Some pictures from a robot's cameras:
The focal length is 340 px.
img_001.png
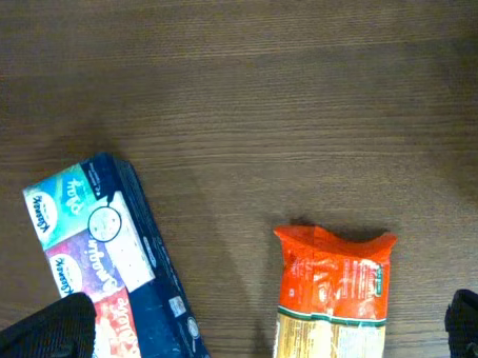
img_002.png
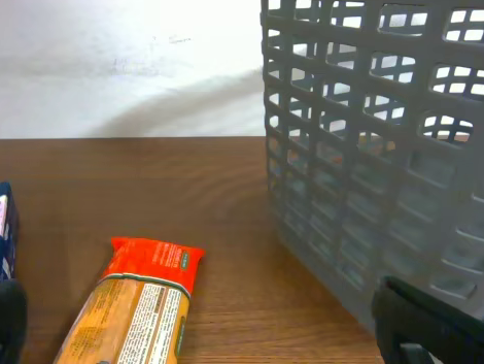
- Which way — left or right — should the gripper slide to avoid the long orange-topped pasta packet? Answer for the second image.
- Right.
